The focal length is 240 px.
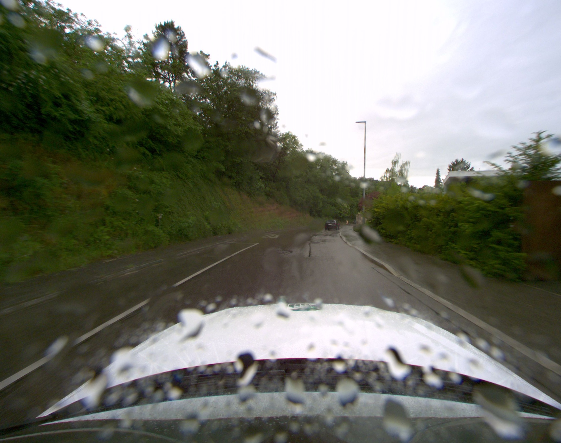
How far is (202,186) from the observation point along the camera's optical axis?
684 inches

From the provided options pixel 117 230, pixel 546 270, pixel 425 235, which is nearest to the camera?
pixel 546 270

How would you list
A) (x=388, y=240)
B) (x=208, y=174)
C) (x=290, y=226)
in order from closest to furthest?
(x=388, y=240) → (x=208, y=174) → (x=290, y=226)

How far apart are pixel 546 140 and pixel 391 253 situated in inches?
196

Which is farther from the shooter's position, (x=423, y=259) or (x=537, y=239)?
(x=423, y=259)

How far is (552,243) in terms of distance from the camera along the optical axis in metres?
4.41

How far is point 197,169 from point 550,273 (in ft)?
60.1

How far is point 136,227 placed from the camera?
10.1m

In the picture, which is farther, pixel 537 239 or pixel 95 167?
pixel 95 167

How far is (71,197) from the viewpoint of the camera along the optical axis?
26.5 ft

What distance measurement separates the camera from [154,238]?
34.1ft

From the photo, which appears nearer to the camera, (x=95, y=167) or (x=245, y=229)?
(x=95, y=167)

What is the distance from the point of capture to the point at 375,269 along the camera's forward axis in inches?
263

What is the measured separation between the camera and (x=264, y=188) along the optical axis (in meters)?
35.2

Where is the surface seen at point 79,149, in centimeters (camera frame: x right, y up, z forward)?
(-684, 245, 860)

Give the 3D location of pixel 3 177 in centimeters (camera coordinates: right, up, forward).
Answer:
(-673, 106, 630)

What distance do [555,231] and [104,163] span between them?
13.5 m

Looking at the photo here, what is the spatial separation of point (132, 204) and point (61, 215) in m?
2.63

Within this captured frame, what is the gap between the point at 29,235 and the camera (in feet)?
21.8

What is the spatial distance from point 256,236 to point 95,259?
11.4 metres

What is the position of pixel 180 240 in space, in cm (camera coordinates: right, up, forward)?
(-506, -92, 1271)

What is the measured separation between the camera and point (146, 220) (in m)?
10.8

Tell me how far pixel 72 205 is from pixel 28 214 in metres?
0.88
